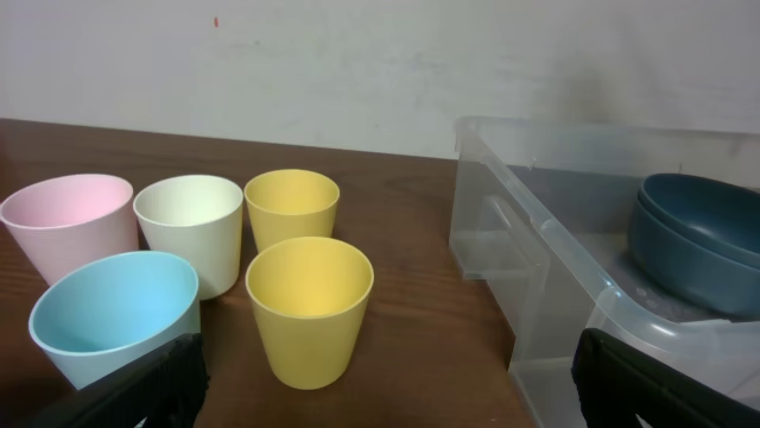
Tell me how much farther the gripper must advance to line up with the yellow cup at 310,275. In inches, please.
Around 6.1in to go.
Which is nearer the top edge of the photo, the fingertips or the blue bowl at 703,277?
The blue bowl at 703,277 is nearer the top of the photo than the fingertips.
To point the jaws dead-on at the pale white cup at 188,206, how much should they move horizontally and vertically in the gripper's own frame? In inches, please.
Go 6.5in left and 2.5in down.
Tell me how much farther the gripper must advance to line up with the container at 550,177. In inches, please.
Around 12.4in to go.
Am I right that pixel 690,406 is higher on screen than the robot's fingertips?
No.
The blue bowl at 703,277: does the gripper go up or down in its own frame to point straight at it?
Go down.
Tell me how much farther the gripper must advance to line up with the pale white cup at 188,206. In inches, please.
Around 8.8in to go.
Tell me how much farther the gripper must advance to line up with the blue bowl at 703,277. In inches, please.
Around 8.3in to go.
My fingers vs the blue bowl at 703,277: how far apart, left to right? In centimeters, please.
Estimate: 28.5cm right.
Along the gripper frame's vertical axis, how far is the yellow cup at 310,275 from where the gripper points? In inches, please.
Shift 3.4in down.
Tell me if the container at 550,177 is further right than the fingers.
Yes.
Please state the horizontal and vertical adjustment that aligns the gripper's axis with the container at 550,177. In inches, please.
Move the gripper 7.0in right and 2.8in down.
